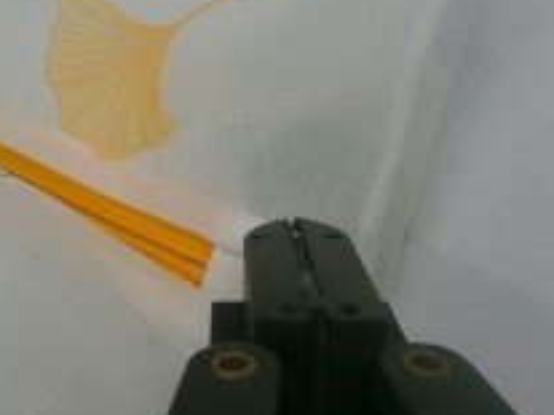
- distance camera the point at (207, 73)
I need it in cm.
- 12.5 cm.
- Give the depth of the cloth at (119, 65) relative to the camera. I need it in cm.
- 13.8 cm.
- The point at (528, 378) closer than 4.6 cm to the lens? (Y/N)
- N.
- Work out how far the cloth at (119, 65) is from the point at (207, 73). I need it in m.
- 0.026 m.
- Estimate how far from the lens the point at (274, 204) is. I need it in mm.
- 105 mm.
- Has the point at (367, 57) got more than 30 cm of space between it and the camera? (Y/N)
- N.
